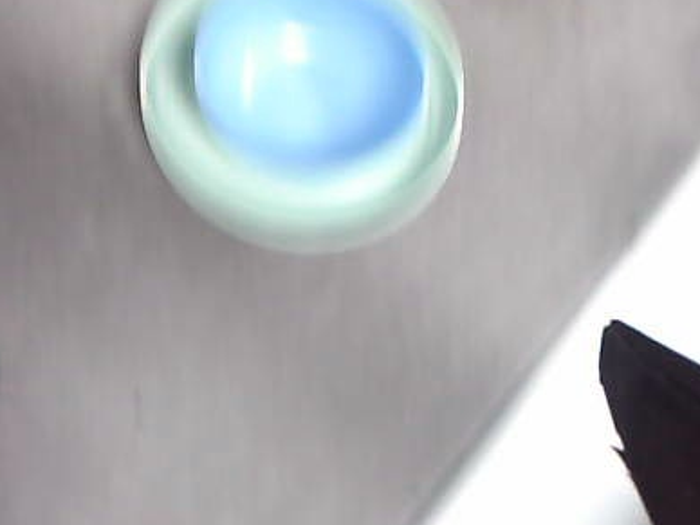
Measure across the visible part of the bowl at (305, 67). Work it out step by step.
True size ≈ 20.4 cm
Edge pixels: (139, 92), (462, 92)
Size in the image = 462 − 139 = 323 px
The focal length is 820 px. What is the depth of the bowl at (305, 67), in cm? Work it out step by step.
Depth = focal length × true size / size in the image = 820 × 20.4 / 323 = 51.8 cm
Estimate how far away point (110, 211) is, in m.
0.480
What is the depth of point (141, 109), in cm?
50.5
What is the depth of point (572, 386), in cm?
48.1
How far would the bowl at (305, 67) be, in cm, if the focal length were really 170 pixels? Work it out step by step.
Depth = focal length × true size / size in the image = 170 × 20.4 / 323 = 10.7 cm
